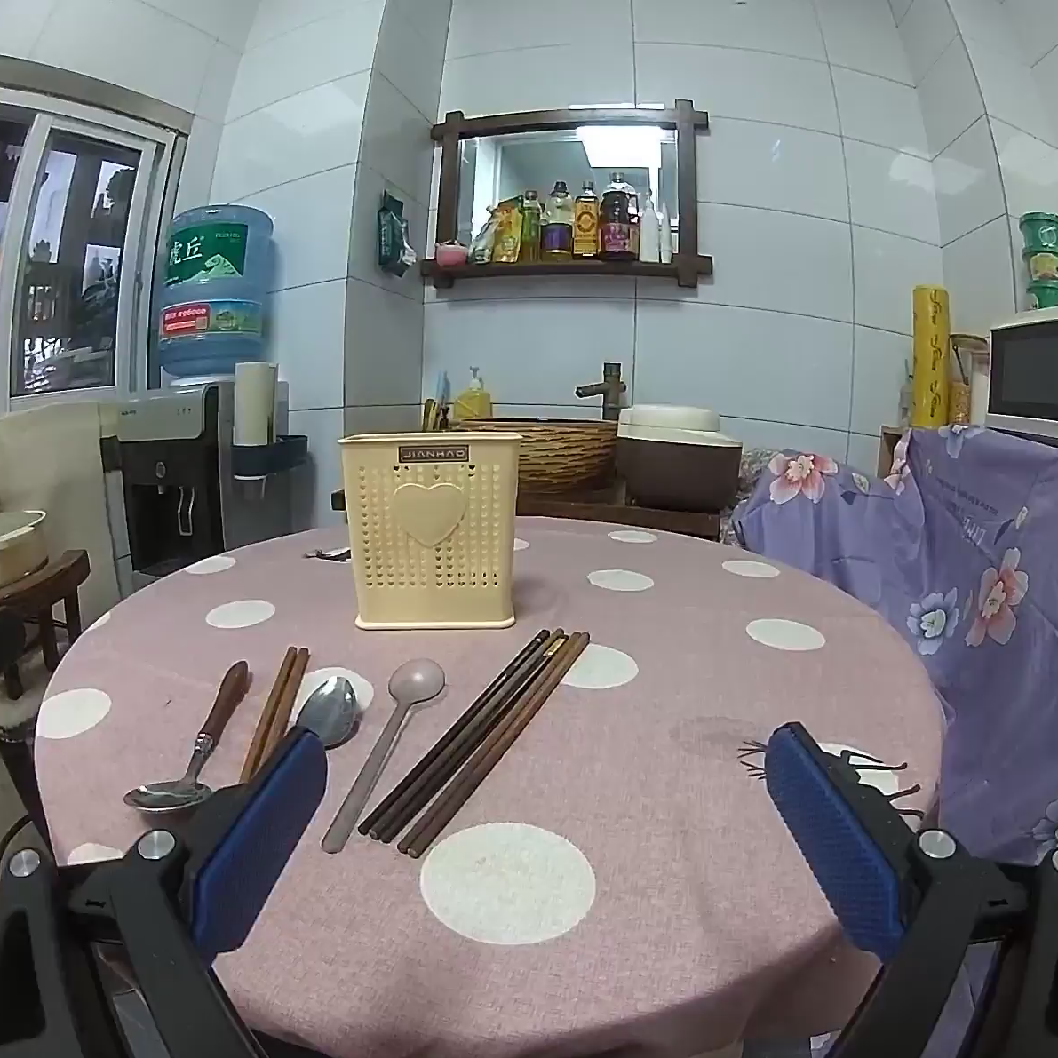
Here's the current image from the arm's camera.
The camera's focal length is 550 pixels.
(1) How far into the scene is the cream perforated utensil holder, counting from the camera? A rough figure will do. Reply in plain English.
Solution: Close to 16 inches.
(2) Find the true width of the cream perforated utensil holder. A rough figure will do. Reply in plain English.
Solution: Looks like 5 inches.
(3) camera to the steel spoon at x=417, y=680 distance pls
A rough figure will do. Reply in plain English.
Solution: Roughly 13 inches.
(4) Please estimate how far the steel spoon at x=417, y=680 lies from the cream perforated utensil holder at x=432, y=503. A rough figure will do. Reply in plain English.
Solution: It's about 6 inches.
